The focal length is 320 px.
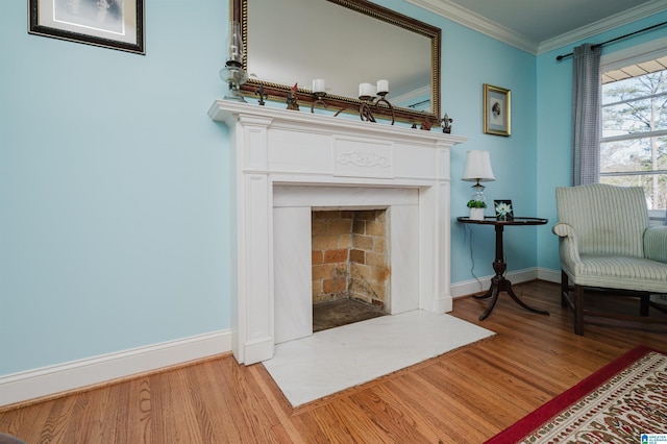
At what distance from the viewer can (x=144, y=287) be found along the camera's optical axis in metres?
1.67

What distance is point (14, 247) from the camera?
1.40 m

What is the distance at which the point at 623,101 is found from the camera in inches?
118

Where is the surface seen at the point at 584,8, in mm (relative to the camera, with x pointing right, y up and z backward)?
(2194, 1865, -2781)

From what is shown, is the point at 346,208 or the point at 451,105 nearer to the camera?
the point at 346,208

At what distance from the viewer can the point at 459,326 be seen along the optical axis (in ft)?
7.18

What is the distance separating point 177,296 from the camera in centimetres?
175

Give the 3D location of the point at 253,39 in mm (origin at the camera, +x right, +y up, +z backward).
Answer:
(-474, 1087, -1888)

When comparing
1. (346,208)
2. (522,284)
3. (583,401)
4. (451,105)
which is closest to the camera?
(583,401)

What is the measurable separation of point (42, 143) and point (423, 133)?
7.12 feet

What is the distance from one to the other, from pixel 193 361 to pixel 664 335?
9.54ft

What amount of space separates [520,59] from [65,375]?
446cm

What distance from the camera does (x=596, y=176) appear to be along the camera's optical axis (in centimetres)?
302

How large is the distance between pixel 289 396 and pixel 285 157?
1227mm

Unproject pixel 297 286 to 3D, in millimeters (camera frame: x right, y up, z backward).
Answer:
(-233, -416, -2062)

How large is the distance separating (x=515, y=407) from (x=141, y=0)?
2597 millimetres

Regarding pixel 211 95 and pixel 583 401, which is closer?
pixel 583 401

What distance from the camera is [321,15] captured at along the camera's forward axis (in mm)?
2105

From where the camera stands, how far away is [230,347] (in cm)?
188

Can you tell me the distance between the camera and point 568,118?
3248mm

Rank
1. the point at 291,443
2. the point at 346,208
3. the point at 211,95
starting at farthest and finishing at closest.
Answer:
1. the point at 346,208
2. the point at 211,95
3. the point at 291,443

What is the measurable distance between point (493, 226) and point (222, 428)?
2879mm

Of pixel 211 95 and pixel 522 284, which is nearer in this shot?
pixel 211 95
